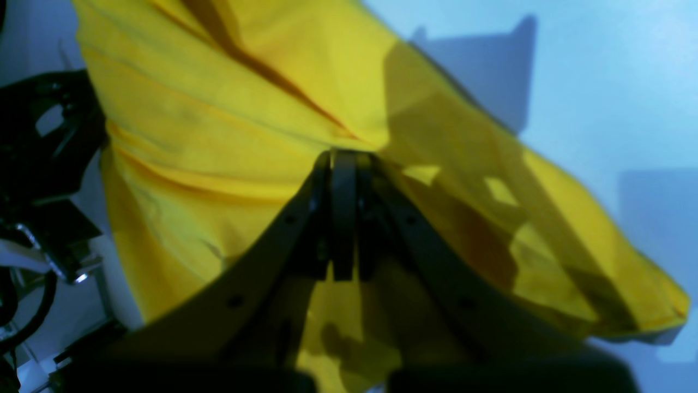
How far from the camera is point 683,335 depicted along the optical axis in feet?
0.29

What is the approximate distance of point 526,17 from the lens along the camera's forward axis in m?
0.08

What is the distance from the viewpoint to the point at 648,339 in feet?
0.31

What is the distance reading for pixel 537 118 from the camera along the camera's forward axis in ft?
0.29

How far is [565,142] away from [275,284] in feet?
0.29

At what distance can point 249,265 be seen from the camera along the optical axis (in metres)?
0.07

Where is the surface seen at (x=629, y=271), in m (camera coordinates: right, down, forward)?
(0.085, 0.023, 0.090)

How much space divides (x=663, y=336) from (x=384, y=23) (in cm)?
13.6

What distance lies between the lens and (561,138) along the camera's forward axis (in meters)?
0.09

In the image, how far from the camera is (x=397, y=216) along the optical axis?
83 millimetres

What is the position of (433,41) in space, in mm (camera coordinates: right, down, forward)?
(27, -50, 96)

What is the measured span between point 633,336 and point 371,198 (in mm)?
95

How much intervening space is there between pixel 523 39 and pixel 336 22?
63mm

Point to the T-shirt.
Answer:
[229, 141]

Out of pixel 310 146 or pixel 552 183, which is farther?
pixel 310 146

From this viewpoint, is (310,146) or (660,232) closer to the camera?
(660,232)

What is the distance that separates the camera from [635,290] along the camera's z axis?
0.299 ft
